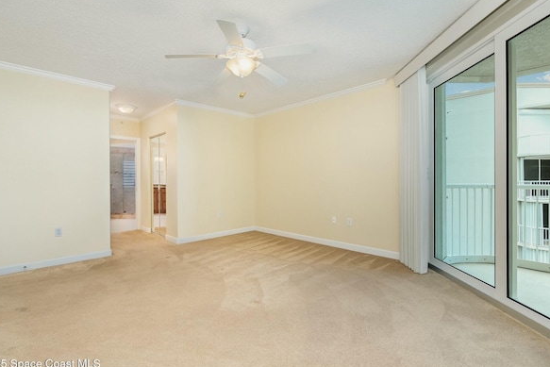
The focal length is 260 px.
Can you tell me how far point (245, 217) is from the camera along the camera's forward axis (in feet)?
19.5

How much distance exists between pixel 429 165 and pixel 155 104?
189 inches

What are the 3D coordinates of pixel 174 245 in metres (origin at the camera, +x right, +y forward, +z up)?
(-1.84, 4.74, -1.13)

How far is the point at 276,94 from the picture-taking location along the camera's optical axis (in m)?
4.55

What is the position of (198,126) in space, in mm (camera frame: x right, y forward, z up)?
(-1514, 5139, 1123)

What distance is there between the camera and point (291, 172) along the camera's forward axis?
17.4ft

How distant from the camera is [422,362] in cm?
170

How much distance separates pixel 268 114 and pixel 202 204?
2.39 m

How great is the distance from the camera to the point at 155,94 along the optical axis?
14.6 feet

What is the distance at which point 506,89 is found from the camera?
7.38 ft

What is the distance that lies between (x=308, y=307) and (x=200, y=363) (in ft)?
3.58

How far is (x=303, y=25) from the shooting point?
2.46 meters

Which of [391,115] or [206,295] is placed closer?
[206,295]

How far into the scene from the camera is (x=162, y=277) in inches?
126

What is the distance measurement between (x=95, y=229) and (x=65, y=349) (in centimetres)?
264

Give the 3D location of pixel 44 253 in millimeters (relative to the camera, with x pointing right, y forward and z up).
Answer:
(-3195, 3610, -967)

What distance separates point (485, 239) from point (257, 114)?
4643 millimetres

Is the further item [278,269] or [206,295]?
[278,269]

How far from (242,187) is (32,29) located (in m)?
4.09

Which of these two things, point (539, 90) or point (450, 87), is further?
point (450, 87)

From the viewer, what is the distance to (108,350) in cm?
183

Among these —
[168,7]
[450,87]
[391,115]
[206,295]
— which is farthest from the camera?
[391,115]

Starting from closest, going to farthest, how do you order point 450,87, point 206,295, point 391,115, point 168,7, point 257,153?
point 168,7
point 206,295
point 450,87
point 391,115
point 257,153
